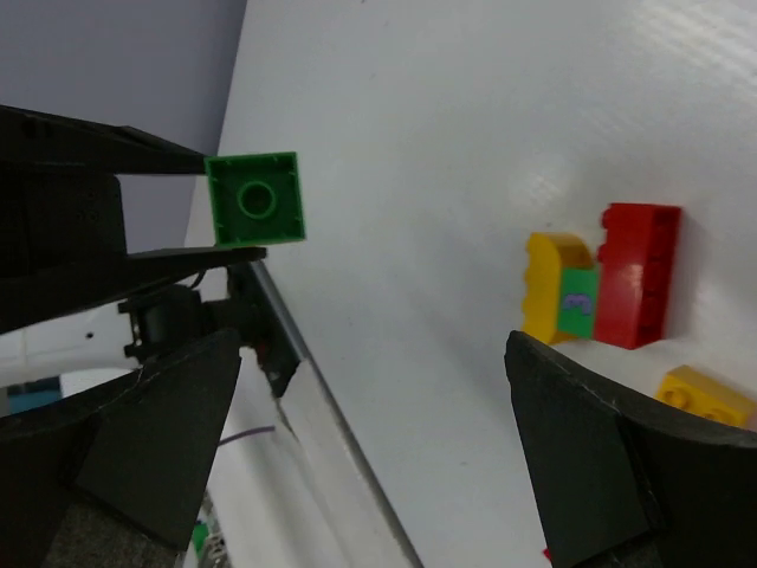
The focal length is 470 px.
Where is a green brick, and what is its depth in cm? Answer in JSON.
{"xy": [256, 201], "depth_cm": 16.6}
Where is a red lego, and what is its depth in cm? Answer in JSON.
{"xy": [636, 253], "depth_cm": 19.6}
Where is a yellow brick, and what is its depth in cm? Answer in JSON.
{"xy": [687, 389], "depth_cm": 19.6}
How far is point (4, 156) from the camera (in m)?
0.155
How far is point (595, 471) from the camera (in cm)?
8.3
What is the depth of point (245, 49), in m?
0.575
